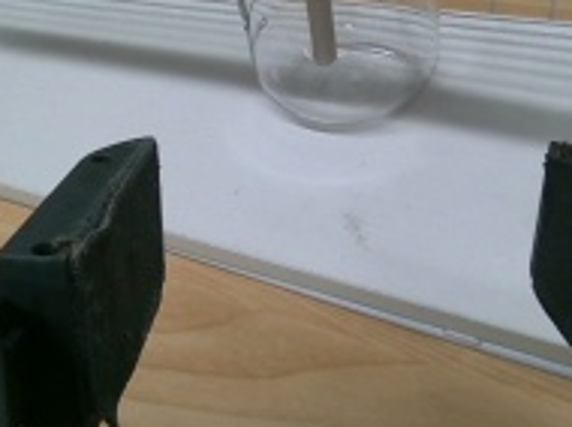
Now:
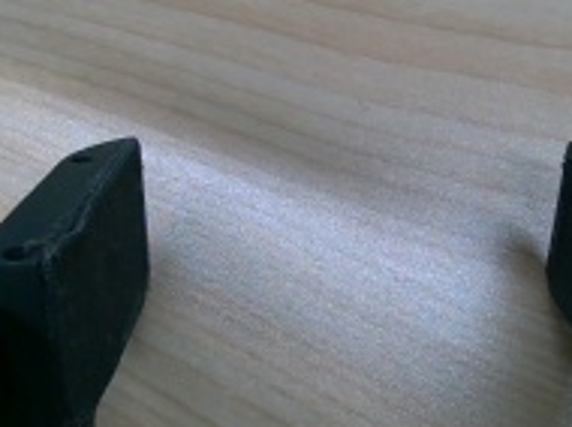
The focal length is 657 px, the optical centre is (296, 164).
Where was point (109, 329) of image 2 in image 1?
on the gripper
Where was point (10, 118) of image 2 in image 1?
out of view
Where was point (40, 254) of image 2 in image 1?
on the gripper
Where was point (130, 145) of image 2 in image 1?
on the gripper
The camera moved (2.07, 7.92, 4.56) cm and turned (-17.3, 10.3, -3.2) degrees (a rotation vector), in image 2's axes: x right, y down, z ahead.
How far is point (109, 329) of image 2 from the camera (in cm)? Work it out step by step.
Same point in image 1: it moves with the camera, so can't triangulate
Depth ≈ 7.8 cm
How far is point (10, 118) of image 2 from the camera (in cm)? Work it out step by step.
Same point in image 1: out of view, so can't triangulate
Depth ≈ 12.0 cm
